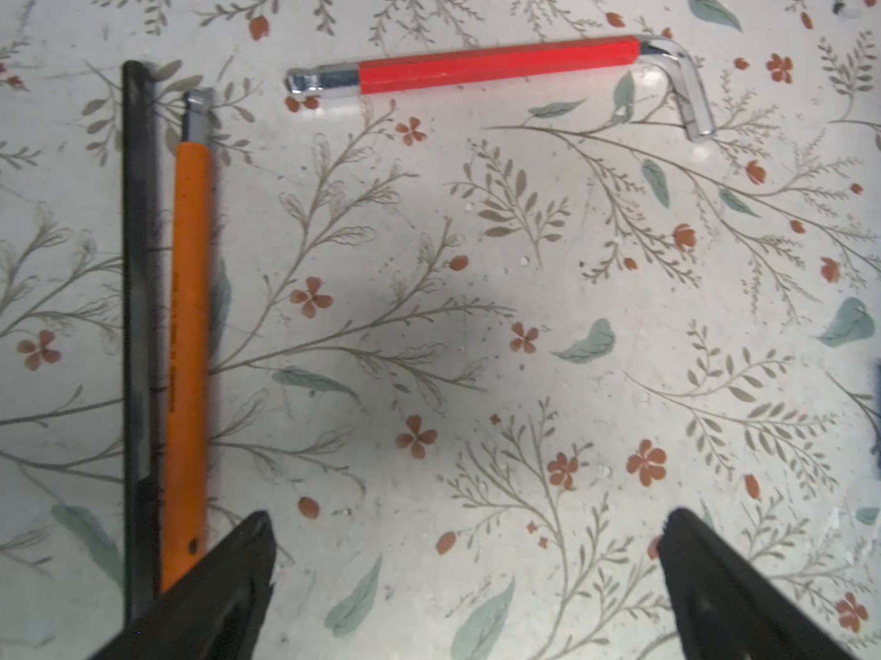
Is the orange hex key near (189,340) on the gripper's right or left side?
Left for the orange hex key near (189,340).

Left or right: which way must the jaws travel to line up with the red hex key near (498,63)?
Right for the red hex key near (498,63).

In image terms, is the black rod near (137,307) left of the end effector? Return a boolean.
true

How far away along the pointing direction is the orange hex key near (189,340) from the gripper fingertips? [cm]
Estimated 6 cm.

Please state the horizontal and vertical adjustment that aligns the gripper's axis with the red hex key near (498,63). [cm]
Move 2 cm right and 9 cm up.

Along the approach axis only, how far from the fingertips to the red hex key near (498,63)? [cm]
I'd say 14 cm.

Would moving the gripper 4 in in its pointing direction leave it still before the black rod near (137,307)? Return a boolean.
false

